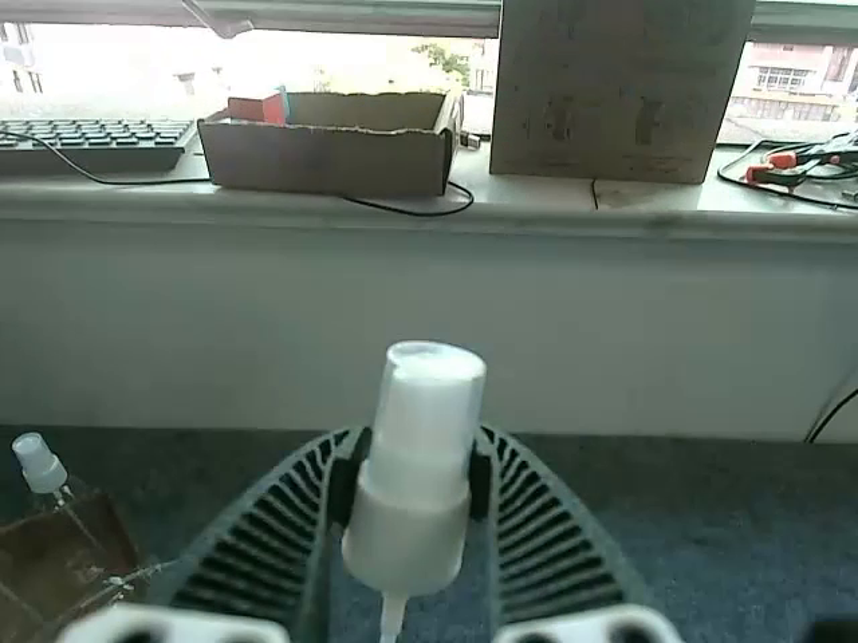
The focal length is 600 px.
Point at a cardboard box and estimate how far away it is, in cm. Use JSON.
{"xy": [343, 144], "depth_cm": 42.5}
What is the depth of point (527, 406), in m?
0.607
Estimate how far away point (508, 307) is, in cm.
54.4
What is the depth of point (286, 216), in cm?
46.4
